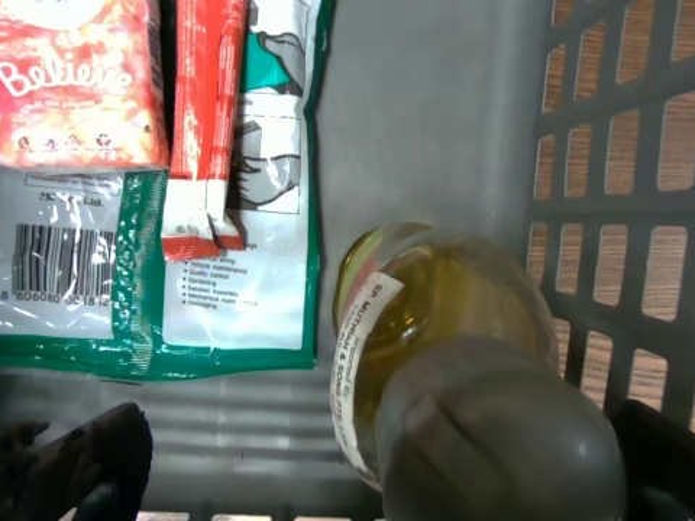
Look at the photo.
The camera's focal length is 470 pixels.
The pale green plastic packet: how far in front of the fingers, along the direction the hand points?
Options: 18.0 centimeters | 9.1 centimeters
9.1 centimeters
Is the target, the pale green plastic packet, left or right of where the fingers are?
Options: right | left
left
